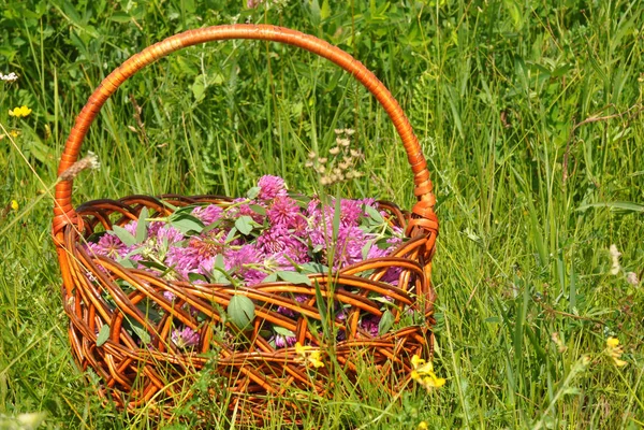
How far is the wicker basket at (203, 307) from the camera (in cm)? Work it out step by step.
Edges: (245, 24), (245, 416)
Physical size ≈ 26.2 cm
Size in the image = 416 - 24 = 392 px
Focal length ≈ 2340 px
Distance from the camera = focal length · physical size / size in the image = 2340 · 26.2 / 392 = 156.4 cm
